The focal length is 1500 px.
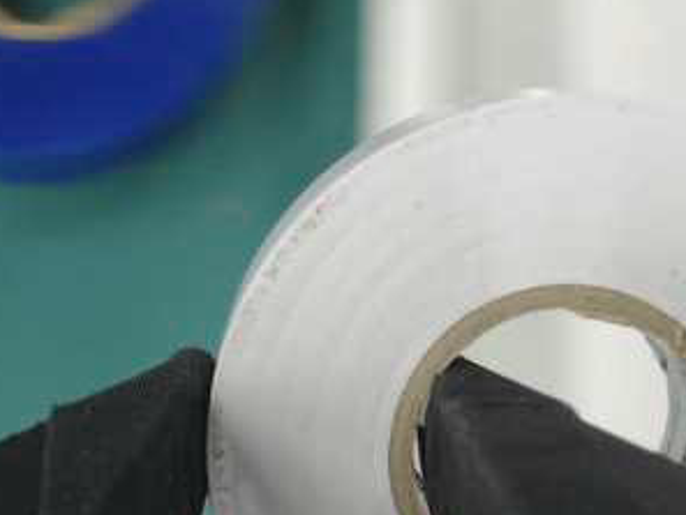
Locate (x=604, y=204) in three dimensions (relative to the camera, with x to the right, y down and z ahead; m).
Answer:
(0.026, -0.005, 0.152)

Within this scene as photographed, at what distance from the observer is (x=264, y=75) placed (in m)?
0.27

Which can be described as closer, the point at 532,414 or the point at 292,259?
the point at 532,414

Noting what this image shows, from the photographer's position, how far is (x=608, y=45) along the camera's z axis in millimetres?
275

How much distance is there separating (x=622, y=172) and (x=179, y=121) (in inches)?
4.59

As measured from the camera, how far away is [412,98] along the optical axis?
0.22m

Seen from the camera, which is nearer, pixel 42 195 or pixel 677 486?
pixel 677 486

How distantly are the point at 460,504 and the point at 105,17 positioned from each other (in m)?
0.14

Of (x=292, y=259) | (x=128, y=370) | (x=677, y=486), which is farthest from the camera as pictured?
(x=128, y=370)

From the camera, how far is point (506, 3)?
274mm

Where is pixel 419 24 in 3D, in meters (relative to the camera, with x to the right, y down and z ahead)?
(0.011, -0.035, 0.226)

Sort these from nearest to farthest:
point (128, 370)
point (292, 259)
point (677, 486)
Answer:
1. point (677, 486)
2. point (292, 259)
3. point (128, 370)

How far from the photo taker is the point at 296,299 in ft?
0.49

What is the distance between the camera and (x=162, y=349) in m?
0.25

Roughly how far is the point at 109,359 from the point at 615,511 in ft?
0.53

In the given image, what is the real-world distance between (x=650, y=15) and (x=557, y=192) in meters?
0.14

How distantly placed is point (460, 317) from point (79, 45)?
11.3 centimetres

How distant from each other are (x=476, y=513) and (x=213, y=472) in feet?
0.13

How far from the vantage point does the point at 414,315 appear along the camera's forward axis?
152 mm

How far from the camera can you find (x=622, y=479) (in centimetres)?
10.8

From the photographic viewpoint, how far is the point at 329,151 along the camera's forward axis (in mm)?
264

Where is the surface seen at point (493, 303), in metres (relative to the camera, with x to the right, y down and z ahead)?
(0.015, 0.005, 0.153)

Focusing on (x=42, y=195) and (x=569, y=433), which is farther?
(x=42, y=195)
